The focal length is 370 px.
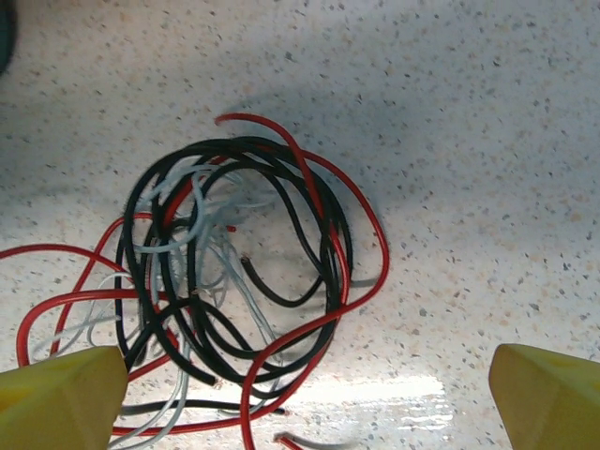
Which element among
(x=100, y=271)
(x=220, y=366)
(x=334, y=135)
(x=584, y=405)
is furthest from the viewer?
(x=100, y=271)

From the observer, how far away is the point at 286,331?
189 mm

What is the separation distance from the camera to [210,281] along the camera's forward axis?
0.196m

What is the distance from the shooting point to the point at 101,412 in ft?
0.278

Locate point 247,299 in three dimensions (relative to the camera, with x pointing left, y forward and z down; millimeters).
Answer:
(28, 192, 37)

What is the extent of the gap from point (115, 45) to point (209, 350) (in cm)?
17.2

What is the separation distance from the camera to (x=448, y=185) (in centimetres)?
17.4

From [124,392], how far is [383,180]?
0.453 ft

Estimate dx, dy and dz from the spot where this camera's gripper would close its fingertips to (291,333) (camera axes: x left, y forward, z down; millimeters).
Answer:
(6, 73, 13)

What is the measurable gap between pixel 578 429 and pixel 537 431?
1.3 cm

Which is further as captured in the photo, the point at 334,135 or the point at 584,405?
the point at 334,135

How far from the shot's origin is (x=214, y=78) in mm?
193

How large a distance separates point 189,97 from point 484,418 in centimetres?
21.9

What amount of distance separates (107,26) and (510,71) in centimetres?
21.2

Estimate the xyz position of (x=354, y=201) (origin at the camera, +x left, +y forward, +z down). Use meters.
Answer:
(-0.026, 0.182, -0.014)

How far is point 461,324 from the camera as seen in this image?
0.175 m

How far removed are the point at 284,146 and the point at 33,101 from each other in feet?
0.530

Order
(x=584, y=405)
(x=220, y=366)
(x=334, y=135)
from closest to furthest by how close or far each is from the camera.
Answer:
1. (x=584, y=405)
2. (x=220, y=366)
3. (x=334, y=135)

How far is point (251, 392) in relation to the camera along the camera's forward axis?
0.182m

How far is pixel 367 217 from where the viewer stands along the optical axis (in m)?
0.181

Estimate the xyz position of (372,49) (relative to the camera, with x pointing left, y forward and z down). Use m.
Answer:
(-0.035, 0.179, -0.088)

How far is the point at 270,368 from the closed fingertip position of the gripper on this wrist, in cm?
9.5

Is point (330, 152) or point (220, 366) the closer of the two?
point (220, 366)

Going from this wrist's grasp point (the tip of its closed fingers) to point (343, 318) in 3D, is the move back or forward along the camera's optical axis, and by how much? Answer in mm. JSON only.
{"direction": "forward", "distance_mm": 91}

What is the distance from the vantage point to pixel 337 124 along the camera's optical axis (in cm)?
18.2

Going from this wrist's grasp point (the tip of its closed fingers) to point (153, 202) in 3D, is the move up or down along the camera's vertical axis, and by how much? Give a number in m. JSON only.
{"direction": "up", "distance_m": 0.046}

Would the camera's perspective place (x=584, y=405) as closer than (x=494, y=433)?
Yes
